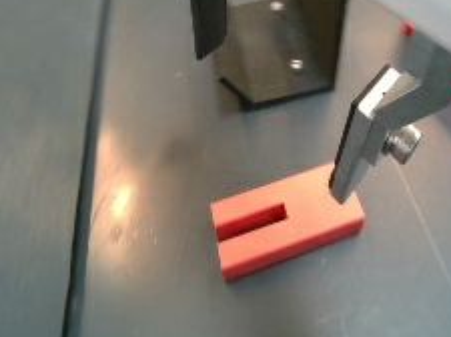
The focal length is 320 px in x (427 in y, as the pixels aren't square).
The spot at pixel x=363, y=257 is 0.0 cm above the table.
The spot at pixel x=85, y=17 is 1.9 cm above the table.
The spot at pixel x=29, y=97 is 4.2 cm above the table.
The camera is 20.5 cm above the table.
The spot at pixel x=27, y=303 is 2.5 cm above the table.
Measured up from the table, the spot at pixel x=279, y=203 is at 1.5 cm.
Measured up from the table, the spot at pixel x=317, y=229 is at 1.5 cm.
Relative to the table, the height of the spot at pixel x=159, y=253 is 0.0 cm.
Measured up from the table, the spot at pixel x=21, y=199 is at 3.5 cm.
